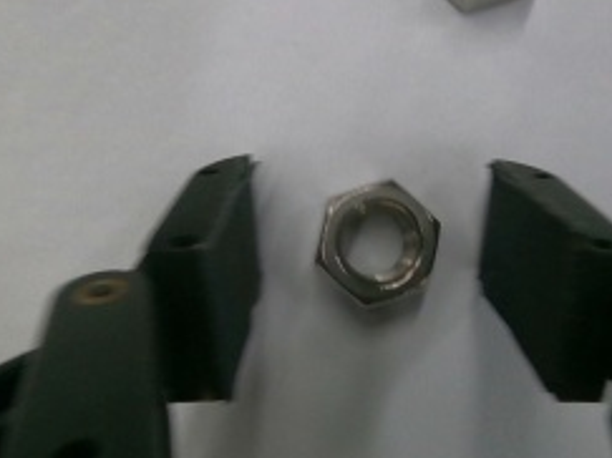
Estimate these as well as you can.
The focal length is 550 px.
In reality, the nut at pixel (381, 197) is 0.022 metres wide.
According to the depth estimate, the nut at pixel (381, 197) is 0.099 metres from the camera.
